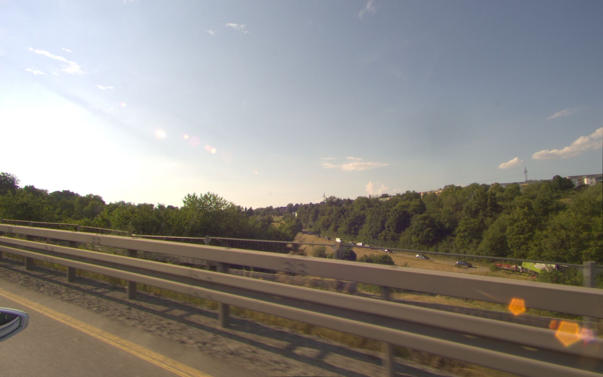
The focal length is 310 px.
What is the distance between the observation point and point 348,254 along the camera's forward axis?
7872 cm

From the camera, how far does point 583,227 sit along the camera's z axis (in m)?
72.6

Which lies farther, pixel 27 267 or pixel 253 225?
pixel 253 225

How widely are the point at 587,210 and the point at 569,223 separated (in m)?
7.55

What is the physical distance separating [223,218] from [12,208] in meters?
22.4

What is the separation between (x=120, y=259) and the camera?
27.4ft

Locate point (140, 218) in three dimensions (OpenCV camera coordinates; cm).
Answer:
(-1823, 268, 3482)

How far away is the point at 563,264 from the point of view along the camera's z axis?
74.1m

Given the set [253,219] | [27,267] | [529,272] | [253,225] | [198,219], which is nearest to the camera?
[27,267]

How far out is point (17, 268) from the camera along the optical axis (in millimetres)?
6788

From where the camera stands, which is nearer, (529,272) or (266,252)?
(266,252)

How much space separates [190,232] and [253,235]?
8747 mm

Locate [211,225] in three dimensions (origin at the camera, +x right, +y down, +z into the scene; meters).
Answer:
(-11.88, 3.92, 40.54)

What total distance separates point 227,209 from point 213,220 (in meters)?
5.85

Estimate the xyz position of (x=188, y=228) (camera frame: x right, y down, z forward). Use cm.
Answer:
(-1481, 425, 4018)

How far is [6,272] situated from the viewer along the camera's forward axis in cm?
642

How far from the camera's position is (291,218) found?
47.2m

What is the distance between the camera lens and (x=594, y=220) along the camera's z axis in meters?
73.7

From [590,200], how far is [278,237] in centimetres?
8493

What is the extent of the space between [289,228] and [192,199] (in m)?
14.9

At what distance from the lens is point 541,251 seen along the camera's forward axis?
7807 cm

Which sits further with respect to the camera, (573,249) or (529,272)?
(529,272)

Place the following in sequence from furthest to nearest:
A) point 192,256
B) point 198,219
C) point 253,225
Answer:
point 253,225, point 198,219, point 192,256
